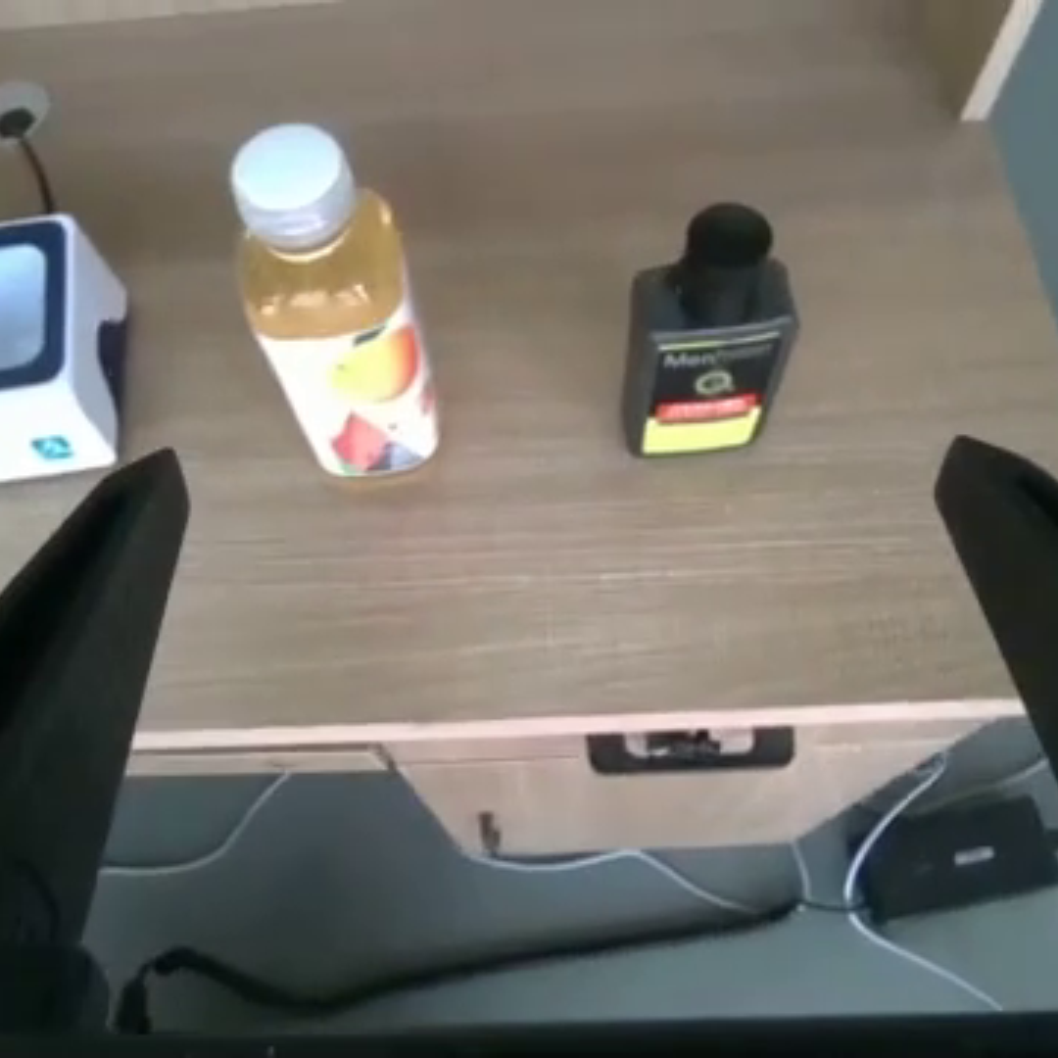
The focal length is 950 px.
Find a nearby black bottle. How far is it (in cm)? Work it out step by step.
Location: (712, 348)
Opposite edges: (631, 326), (792, 337)
Size in the image = sqrt((792 - 631)^2 + (337 - 326)^2) = 161 px
Real size ≈ 6.2 cm
Depth = focal length * real size / size in the image = 950 * 6.2 / 161 = 36.6 cm
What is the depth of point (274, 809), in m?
1.10
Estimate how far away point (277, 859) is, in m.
1.08
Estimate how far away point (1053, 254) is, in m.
1.41
